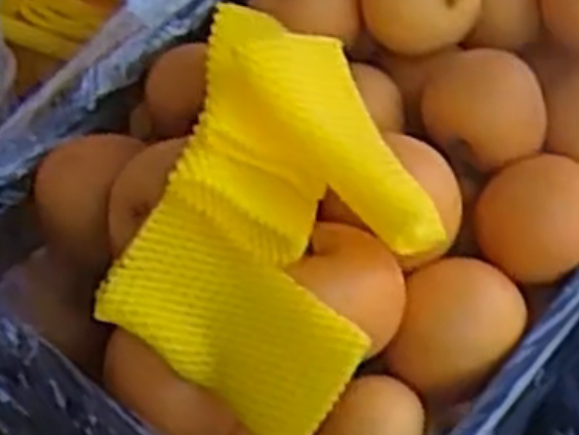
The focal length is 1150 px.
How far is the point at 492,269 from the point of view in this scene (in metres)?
0.707

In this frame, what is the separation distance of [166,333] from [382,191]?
5.38 inches

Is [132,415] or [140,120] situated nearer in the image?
[132,415]

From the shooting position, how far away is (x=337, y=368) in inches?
23.83

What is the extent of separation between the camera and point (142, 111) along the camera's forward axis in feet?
2.487

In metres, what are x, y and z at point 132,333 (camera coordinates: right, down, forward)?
(-0.083, 0.061, 0.615)

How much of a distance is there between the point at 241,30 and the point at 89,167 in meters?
0.132

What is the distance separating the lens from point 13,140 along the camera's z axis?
0.715 m

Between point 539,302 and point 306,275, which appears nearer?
point 306,275

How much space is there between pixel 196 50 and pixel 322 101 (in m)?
0.143

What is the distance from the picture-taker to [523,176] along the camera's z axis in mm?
704

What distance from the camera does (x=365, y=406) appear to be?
2.183 ft

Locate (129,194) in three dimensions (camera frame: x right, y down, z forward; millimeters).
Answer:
(-92, -13, 666)

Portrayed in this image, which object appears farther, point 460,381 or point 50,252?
point 50,252

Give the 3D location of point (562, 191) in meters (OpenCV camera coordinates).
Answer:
(0.164, -0.015, 0.686)

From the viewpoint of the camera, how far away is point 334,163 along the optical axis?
2.043 ft

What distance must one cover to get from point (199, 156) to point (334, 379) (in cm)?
13.7

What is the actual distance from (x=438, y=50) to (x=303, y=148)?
18.7cm

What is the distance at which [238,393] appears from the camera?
24.43 inches

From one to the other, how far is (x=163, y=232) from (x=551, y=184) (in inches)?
9.45

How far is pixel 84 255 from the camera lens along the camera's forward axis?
0.750 m
